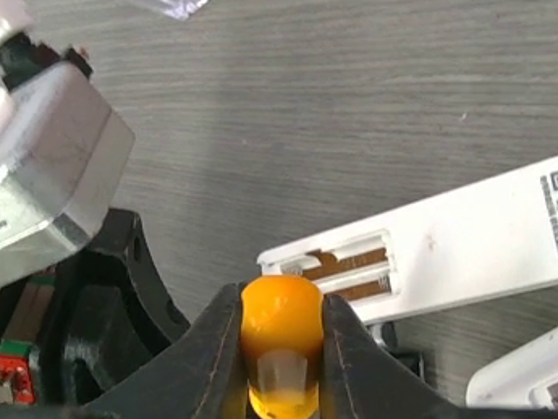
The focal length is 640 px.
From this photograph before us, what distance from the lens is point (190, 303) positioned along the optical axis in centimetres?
30.2

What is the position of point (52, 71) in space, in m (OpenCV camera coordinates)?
(-0.051, -0.031, 0.144)

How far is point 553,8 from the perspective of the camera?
0.208 metres

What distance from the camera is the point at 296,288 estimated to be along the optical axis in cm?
11.4

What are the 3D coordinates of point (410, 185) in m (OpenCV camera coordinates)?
(0.048, -0.009, 0.234)

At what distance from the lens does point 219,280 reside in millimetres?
292

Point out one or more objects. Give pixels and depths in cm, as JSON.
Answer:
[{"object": "orange screwdriver handle", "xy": [282, 327], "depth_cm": 11.0}]

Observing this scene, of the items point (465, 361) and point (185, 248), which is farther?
point (185, 248)

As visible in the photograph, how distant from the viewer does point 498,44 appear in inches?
8.59

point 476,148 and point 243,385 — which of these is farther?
point 476,148

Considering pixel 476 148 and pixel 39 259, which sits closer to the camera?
pixel 39 259

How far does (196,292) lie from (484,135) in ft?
0.500

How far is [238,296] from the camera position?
138 mm

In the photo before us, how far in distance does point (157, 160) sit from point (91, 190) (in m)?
0.195

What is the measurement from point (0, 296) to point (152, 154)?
0.172m

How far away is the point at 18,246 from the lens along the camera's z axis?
0.451ft

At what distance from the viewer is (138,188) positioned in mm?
338

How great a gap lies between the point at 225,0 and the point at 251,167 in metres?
0.087
